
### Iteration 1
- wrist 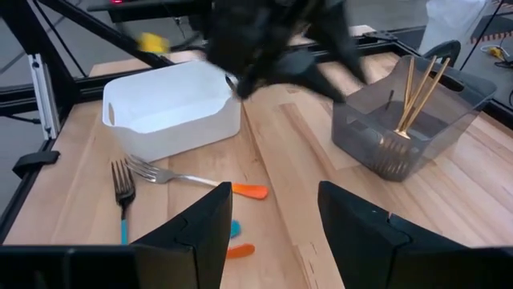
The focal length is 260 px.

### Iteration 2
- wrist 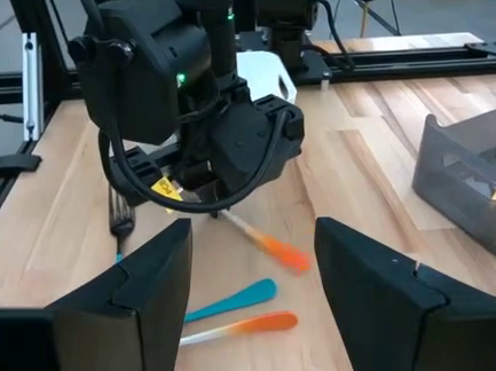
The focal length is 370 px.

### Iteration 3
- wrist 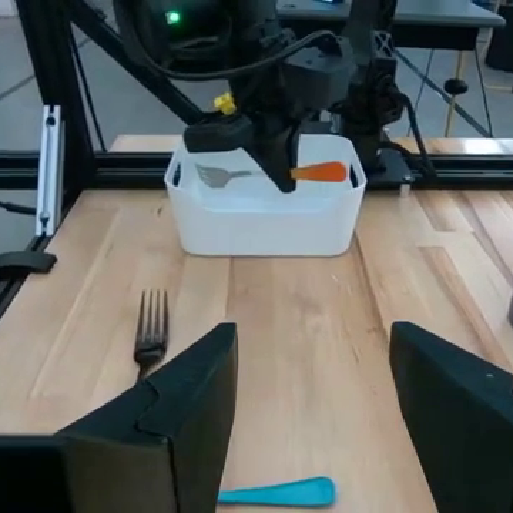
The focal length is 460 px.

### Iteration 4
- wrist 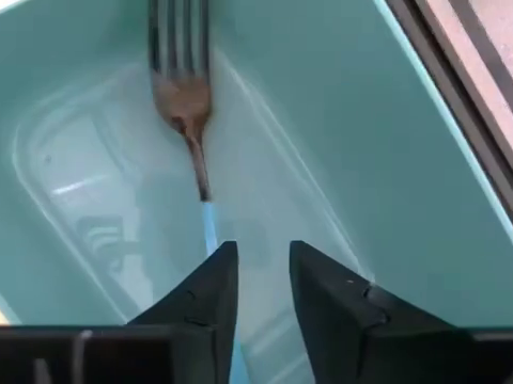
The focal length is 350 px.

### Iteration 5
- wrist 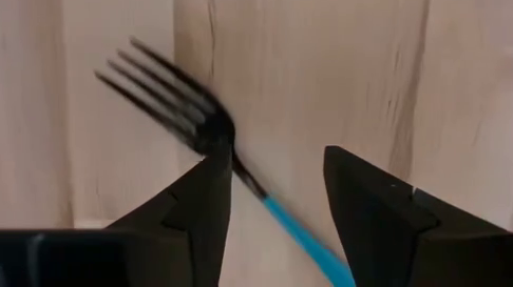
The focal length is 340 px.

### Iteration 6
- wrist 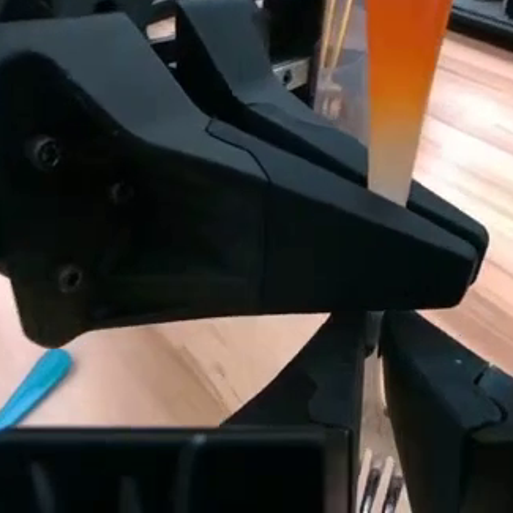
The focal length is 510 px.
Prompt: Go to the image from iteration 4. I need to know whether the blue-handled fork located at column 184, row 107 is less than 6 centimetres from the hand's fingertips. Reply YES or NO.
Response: NO

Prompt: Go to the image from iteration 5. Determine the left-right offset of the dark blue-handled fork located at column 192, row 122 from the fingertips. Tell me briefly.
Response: Estimate: 3.3 centimetres left.

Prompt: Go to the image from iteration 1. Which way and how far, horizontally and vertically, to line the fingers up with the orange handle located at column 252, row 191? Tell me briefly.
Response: Translate 1.4 centimetres left and 11.9 centimetres down.

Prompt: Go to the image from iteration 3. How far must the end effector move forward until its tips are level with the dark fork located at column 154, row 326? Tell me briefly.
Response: 24.7 centimetres forward.

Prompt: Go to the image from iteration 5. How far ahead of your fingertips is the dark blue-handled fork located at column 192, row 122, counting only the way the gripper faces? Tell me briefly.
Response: 2.3 centimetres forward.

